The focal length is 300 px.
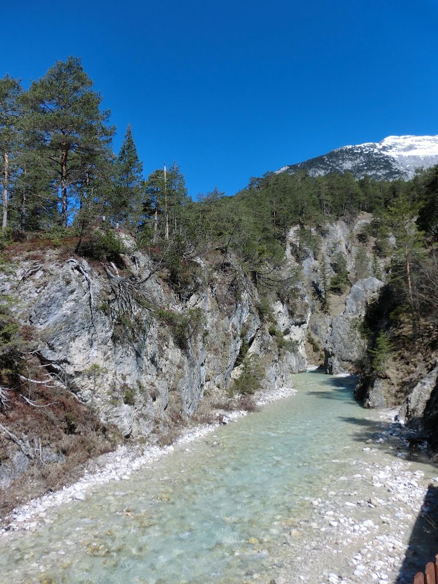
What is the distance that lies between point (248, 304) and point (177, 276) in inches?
398

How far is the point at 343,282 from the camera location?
223 feet

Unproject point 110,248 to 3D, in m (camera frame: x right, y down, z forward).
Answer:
(-5.79, -2.29, 16.08)

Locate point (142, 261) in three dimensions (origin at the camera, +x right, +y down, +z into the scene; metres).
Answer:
(-4.83, -1.92, 19.00)

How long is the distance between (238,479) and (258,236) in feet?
106

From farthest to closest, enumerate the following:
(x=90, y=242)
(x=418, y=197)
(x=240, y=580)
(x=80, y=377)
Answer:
(x=418, y=197)
(x=90, y=242)
(x=80, y=377)
(x=240, y=580)

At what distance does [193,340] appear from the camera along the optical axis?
20344 mm

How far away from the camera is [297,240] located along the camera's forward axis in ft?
220

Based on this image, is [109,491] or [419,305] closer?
[109,491]

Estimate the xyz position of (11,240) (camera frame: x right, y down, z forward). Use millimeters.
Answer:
(-9537, -2342, 13844)

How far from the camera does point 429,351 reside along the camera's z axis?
21000 millimetres

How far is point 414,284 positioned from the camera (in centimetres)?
2448

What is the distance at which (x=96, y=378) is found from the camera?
12773 mm

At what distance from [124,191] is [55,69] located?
26.9 feet

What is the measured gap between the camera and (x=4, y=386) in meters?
9.98

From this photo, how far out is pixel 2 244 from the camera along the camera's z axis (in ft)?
45.3

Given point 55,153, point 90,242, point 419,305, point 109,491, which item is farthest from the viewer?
point 419,305

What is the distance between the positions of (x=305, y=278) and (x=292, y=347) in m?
28.8

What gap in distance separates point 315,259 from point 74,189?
56640 millimetres

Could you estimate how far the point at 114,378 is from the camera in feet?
44.6

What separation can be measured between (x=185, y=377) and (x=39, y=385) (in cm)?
865

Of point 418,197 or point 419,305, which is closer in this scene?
point 419,305

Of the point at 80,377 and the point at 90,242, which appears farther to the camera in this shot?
the point at 90,242
